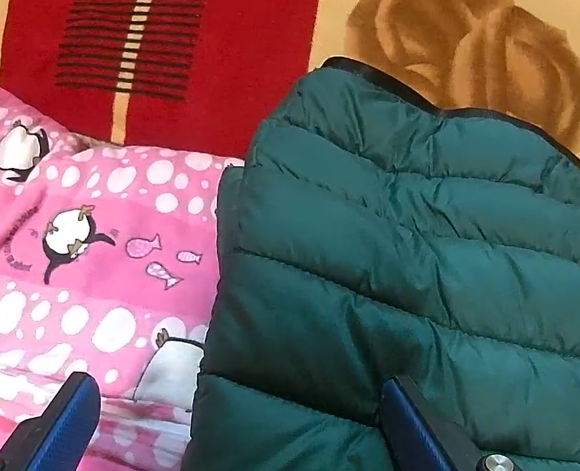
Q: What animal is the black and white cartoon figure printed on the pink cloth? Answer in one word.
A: Penguin
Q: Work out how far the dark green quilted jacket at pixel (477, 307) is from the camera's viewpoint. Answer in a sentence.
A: The distance between the lens and the dark green quilted jacket at pixel (477, 307) is 5.1 inches.
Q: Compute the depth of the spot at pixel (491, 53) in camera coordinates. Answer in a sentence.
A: The estimated depth of the spot at pixel (491, 53) from the camera is 10.1 inches.
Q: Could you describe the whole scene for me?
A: A dark green, padded garment with horizontal stitched seams lies over colourful fabrics. To its left is pink cloth with pale dots, penguins and fish, and behind it is red and golden-brown patterned fabric. Two dark gripper fingers reach in from the bottom edge.
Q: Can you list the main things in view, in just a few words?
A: Green puffer garment, pink patterned fabric, red and gold fabric, gripper fingers
